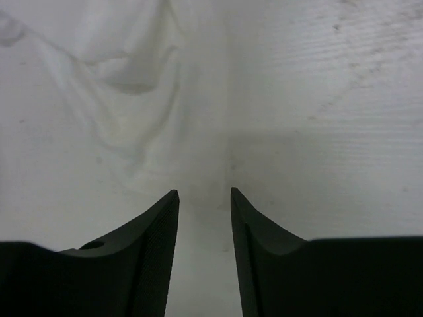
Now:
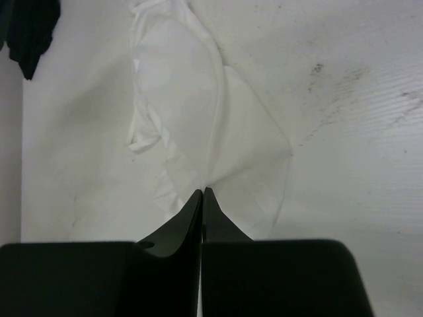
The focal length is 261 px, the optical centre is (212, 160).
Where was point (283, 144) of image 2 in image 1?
[288, 116]
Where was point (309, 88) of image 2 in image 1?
[340, 27]
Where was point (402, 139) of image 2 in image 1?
out of view
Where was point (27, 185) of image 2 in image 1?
out of view
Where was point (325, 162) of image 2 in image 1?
[351, 146]
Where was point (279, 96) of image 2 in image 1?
[286, 35]
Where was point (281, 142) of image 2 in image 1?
[287, 111]
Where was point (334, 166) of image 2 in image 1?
[363, 153]
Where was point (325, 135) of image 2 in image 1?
[356, 106]
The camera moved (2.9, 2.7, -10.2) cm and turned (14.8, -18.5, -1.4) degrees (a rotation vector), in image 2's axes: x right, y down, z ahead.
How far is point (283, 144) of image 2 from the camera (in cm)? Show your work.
Same point in image 1: (288, 116)
Lens distortion: small
Corrected for the turn = (288, 116) rotated by (-14.8, 18.5, 1.4) degrees = (392, 186)
Shift in x = 392 - 283 = 109 px
Pixels from centre = 392 - 212 = 180 px
Depth = (focal length × move right - pixels from centre × move ahead) / shift = (261 × 2.9 - 180 × (-10.2)) / 109 = (756.9 - (-1836)) / 109 = 2592.9 / 109 = 23.8 cm
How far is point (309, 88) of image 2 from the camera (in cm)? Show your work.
Same point in image 1: (340, 27)
Lens distortion: small
Corrected for the turn = (340, 27) rotated by (-14.8, 18.5, 1.4) degrees = (450, 87)
Shift in x = 450 - 309 = 141 px
Pixels from centre = 450 - 212 = 238 px
Depth = (focal length × move right - pixels from centre × move ahead) / shift = (261 × 2.9 - 238 × (-10.2)) / 141 = (756.9 - (-2427.6)) / 141 = 3184.5 / 141 = 22.6 cm
